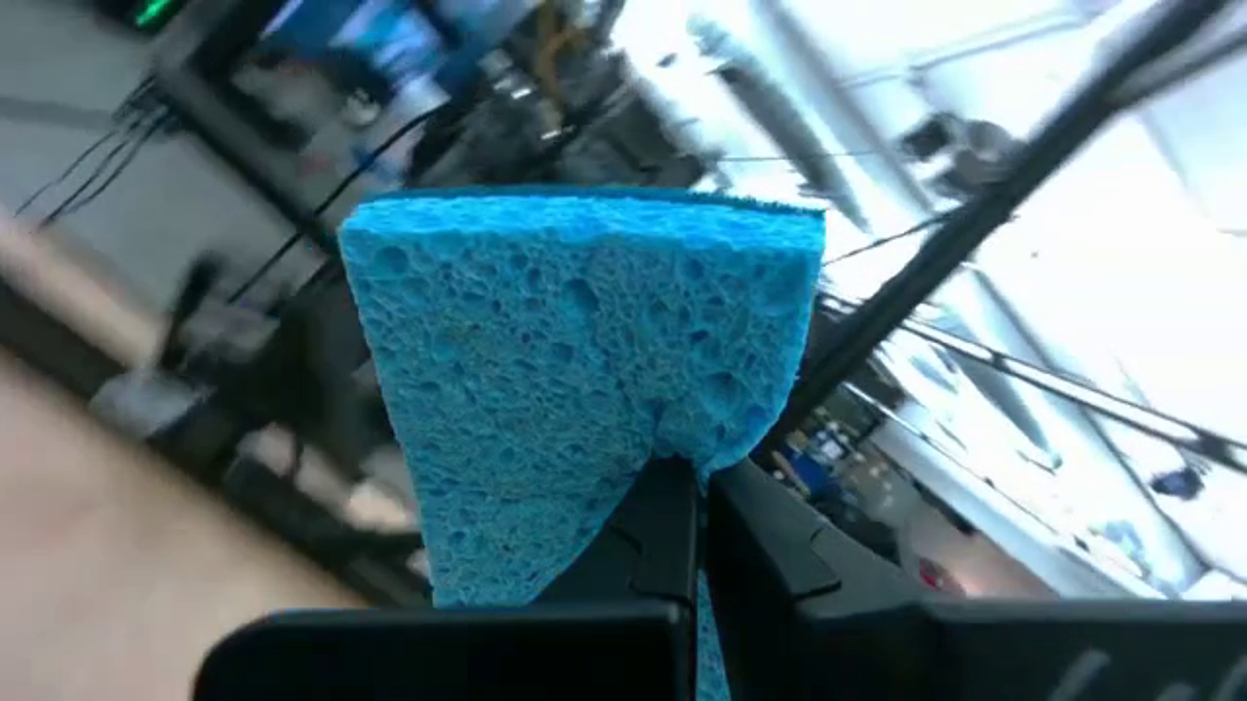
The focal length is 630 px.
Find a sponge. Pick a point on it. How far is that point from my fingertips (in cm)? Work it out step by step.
Where the fingertips would meet: pixel (687, 467), depth ≈ 11.0 cm
Sponge: pixel (587, 314), depth ≈ 9.5 cm
Forward = object depth - fingertip depth = 9.5 - 11.0 = -1.5 cm
Right of the fingertips ≈ -1.6 cm
Down from the fingertips ≈ -2.5 cm
Total distance = sqrt(forward^2 + right^2 + down^2) = sqrt((-1.5)^2 + (-1.6)^2 + (-2.5)^2) = 3.3 cm
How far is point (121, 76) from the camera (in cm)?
344.7
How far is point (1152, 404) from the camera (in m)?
3.712
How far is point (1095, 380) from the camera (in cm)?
392.8
